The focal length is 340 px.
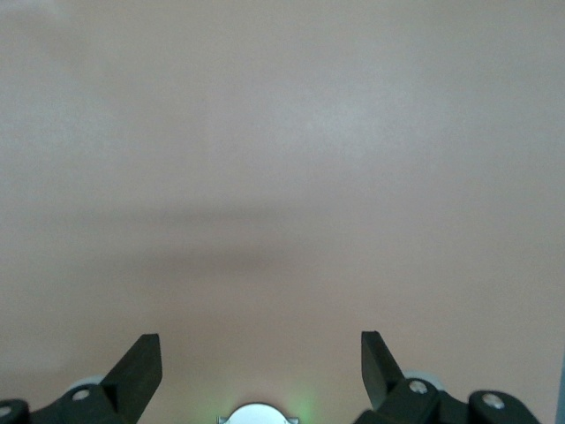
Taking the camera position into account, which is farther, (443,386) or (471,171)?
(443,386)

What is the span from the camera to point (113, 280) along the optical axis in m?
0.73

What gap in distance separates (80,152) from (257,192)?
364 mm

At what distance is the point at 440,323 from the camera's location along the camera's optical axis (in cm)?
73.4

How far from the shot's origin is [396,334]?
2.428 ft

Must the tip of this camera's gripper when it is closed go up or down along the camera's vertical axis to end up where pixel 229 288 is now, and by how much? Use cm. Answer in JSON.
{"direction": "down", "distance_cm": 10.0}

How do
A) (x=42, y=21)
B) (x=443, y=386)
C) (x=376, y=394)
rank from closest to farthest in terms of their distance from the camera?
(x=376, y=394), (x=42, y=21), (x=443, y=386)

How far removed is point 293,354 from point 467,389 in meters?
0.40

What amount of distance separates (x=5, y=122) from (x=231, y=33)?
1.587 feet

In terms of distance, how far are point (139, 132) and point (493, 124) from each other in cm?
69.7

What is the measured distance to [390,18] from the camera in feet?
2.07

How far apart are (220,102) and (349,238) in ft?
1.22

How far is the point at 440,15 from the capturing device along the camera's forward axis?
62.8 centimetres

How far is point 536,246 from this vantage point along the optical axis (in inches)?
27.58

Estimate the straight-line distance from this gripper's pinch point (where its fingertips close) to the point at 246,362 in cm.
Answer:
65.7

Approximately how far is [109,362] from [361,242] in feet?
2.03

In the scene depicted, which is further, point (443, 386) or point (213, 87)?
point (443, 386)

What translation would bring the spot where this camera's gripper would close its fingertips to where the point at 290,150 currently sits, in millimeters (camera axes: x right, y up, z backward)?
(21, 184, -512)

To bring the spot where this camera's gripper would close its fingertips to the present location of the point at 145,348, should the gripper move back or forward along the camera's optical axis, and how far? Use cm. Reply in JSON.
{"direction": "back", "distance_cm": 2.3}

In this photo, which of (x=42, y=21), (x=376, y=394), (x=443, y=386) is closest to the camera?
(x=376, y=394)

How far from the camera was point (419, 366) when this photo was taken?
0.75 meters

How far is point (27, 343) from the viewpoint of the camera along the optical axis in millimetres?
756

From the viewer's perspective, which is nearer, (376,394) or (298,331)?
(376,394)

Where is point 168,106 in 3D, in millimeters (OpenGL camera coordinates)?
(-228, 209, -665)

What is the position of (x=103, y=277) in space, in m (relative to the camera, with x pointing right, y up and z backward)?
(-0.388, -0.138, -0.727)

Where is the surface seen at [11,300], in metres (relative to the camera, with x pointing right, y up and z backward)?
(-0.596, -0.191, -0.739)

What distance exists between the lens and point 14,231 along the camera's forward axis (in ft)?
2.34
